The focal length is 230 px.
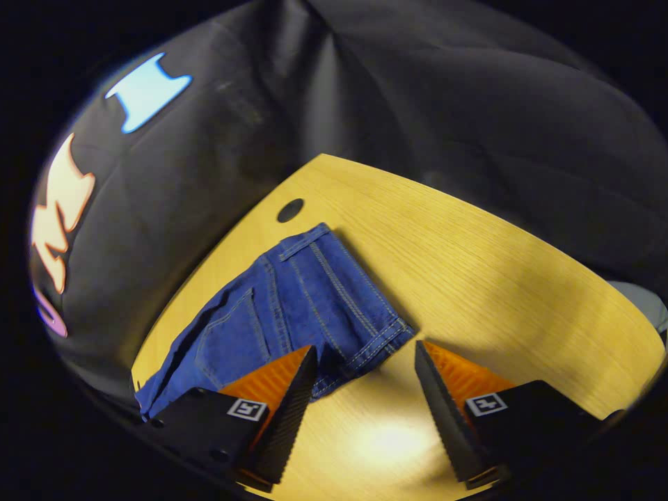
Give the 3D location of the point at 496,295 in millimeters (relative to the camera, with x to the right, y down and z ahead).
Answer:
(111, 35, 121)

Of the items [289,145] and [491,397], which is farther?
[289,145]

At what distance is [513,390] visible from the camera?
1.80 inches

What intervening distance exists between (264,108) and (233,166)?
0.480 ft

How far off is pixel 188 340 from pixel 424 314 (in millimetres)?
310

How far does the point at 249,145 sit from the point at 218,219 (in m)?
0.179

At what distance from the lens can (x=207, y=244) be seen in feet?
1.391

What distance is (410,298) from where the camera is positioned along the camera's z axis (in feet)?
0.516

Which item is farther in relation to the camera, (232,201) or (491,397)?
(232,201)

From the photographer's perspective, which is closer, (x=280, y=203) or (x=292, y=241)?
(x=292, y=241)

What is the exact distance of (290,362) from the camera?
0.112m

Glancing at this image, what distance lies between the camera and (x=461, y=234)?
0.163 metres

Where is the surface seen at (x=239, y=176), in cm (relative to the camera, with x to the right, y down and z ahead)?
(-19.4, -16.6, 39.6)

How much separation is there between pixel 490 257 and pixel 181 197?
0.475m

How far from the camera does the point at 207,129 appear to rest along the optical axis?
0.992 ft

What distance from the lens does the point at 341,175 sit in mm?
340

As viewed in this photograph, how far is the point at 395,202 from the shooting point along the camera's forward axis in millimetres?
230

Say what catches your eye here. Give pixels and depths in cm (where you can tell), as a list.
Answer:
- waist (337, 306)
- tabletop (511, 278): 12.1 cm
